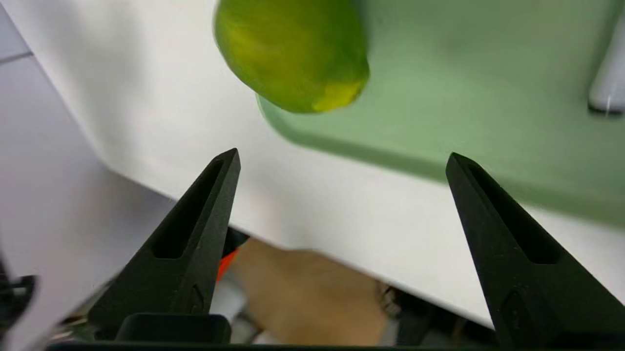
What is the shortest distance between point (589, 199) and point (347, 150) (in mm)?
138

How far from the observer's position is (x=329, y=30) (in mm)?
135

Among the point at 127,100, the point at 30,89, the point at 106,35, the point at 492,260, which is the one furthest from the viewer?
the point at 30,89

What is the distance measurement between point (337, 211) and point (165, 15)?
217 millimetres

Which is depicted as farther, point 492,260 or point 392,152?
point 392,152

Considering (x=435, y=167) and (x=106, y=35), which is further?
(x=106, y=35)

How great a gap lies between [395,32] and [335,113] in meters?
0.067

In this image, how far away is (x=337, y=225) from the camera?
11.51 inches

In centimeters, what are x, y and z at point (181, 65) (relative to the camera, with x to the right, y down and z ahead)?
(-11.9, -10.1, 28.1)

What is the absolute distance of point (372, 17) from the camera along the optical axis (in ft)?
0.555

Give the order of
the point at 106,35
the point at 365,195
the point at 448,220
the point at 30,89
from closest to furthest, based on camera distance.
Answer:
the point at 448,220, the point at 365,195, the point at 106,35, the point at 30,89

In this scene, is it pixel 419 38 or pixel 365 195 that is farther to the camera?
pixel 365 195

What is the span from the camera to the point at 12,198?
0.461m

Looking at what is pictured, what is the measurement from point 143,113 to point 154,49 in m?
0.103

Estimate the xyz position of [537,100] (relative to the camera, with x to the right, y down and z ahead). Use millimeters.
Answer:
(106, -37, 150)

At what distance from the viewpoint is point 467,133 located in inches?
6.96

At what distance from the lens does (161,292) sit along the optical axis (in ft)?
0.217

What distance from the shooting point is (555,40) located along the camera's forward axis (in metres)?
0.134

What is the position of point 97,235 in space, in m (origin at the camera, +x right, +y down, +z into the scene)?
(-0.404, 0.107, 0.583)

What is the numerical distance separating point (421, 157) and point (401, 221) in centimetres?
6.5

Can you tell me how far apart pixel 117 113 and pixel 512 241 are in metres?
0.456

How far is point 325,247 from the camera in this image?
325mm

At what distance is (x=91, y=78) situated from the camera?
38.9cm
